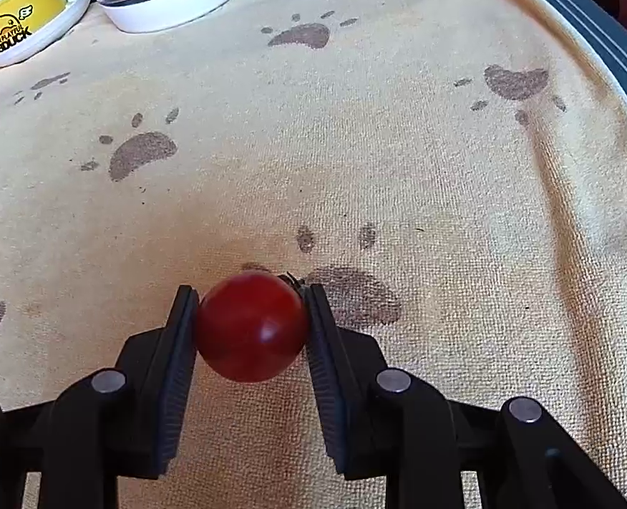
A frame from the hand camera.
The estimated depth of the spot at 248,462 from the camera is 136 mm.
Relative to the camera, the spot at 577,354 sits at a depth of 137 mm.
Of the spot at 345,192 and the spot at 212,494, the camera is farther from the spot at 345,192.
